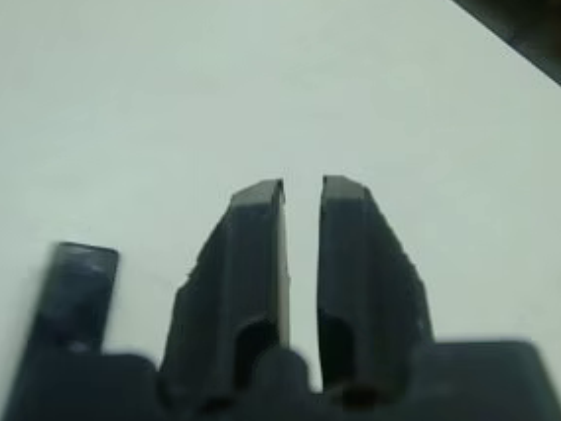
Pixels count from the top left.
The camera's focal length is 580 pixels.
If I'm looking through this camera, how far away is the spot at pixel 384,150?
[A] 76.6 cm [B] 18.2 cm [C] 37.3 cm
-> C
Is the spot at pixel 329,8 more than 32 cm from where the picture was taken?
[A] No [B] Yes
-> B
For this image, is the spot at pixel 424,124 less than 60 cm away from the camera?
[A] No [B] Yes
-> B
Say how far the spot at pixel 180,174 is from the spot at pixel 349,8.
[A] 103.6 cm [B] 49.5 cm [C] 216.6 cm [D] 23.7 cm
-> D
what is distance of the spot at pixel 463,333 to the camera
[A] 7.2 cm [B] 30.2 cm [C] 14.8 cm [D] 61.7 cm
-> B
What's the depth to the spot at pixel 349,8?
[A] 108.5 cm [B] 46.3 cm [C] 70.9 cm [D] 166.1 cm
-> B
